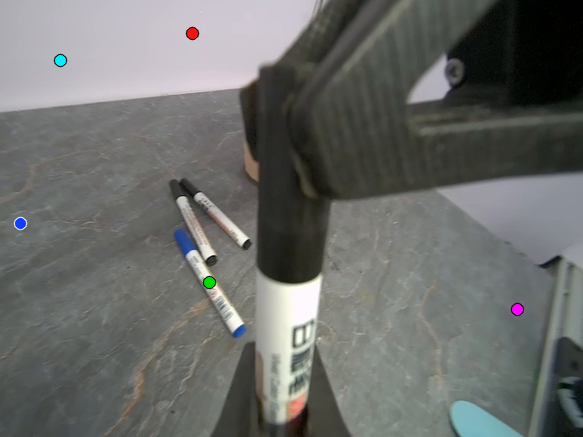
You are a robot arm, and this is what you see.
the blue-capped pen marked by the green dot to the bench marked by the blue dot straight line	21.7 cm
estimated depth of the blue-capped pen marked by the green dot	27.1 cm
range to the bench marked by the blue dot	26.1 cm
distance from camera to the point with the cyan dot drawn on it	38.1 cm
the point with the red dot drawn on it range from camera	49.9 cm
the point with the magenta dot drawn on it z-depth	40.8 cm
